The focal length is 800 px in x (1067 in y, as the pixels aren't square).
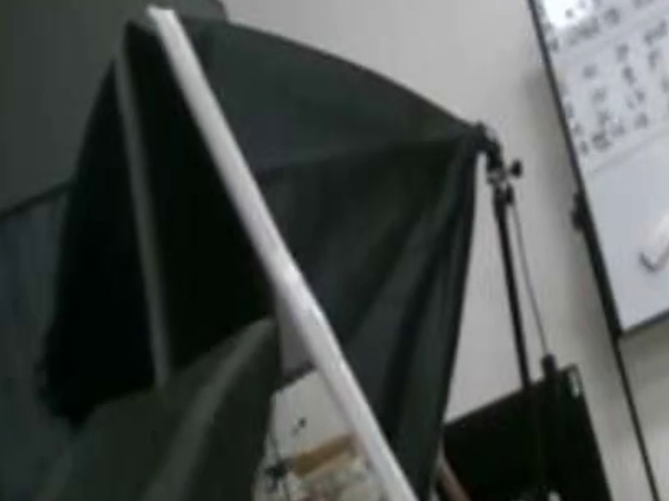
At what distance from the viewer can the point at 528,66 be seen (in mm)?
2546

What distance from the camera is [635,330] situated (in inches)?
88.59

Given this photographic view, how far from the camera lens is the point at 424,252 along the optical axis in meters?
1.217

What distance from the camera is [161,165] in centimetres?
111.1

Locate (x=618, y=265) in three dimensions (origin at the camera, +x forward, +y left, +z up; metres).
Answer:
(2.253, -0.834, -0.031)

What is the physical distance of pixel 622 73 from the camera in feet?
7.378

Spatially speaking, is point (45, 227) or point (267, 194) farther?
point (267, 194)

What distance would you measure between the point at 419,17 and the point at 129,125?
5.651ft

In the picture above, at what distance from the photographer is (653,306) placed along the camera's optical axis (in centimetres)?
222.6

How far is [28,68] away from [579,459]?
201.9 centimetres

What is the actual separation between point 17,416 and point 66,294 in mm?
135

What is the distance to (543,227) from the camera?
2.530m

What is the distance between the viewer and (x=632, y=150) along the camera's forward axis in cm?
224.2

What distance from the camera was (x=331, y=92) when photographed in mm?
1223

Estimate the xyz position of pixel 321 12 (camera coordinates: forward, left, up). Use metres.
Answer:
(2.724, 0.030, 0.584)

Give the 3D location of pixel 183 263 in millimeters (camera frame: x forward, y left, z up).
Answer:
(1108, 196, -16)

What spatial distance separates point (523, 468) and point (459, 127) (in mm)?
1402

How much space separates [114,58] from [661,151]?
1.670 meters

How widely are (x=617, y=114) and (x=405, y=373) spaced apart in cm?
137.2
